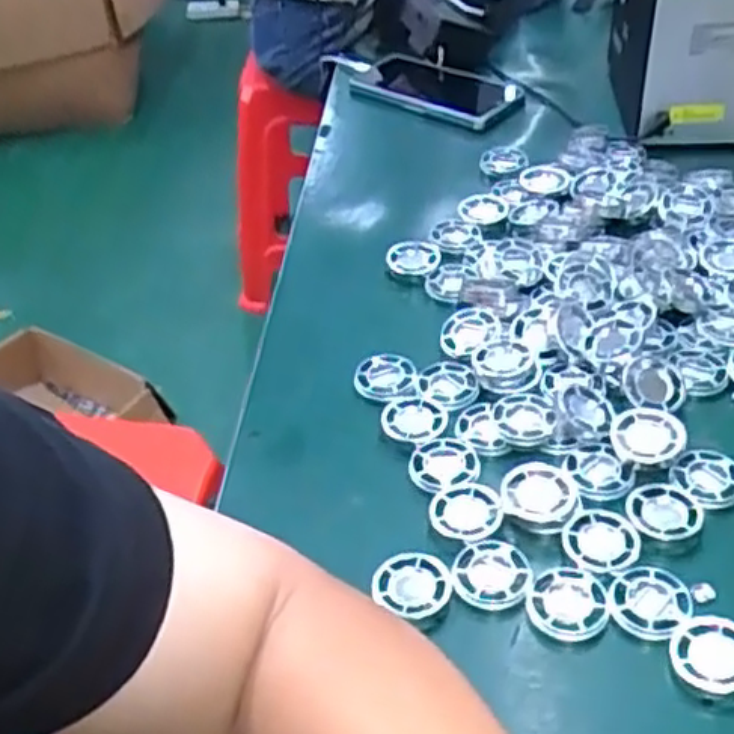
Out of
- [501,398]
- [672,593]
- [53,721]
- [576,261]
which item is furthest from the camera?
[576,261]

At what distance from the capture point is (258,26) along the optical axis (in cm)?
154.8

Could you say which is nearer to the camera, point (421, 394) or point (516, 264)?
point (421, 394)

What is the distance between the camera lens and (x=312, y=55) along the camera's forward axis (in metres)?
1.441

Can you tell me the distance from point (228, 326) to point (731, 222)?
1.394 m

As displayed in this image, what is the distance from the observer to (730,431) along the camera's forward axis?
0.552m

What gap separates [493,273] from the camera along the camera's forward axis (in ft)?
2.141

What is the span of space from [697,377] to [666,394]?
0.031 m

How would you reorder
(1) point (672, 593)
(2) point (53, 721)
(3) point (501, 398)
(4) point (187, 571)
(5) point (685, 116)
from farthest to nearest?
1. (5) point (685, 116)
2. (3) point (501, 398)
3. (1) point (672, 593)
4. (4) point (187, 571)
5. (2) point (53, 721)

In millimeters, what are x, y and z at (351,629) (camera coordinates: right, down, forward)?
(-6, 99, 353)

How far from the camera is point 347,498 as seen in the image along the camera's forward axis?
547 millimetres

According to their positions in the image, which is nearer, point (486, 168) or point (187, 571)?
point (187, 571)

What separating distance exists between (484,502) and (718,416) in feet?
0.545

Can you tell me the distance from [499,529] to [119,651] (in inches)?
9.33

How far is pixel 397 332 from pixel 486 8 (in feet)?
1.617

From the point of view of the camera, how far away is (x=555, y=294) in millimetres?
620

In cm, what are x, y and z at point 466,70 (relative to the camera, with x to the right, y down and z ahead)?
(10.0, -29.6, 93.4)

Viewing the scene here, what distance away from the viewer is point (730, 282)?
63.5cm

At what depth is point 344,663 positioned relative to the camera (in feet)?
1.103

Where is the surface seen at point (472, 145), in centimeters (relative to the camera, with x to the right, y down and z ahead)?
(9.5, -19.8, 83.7)

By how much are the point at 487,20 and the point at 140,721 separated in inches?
32.35

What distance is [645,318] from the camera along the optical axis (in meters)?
0.596

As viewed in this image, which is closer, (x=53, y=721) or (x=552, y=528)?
(x=53, y=721)
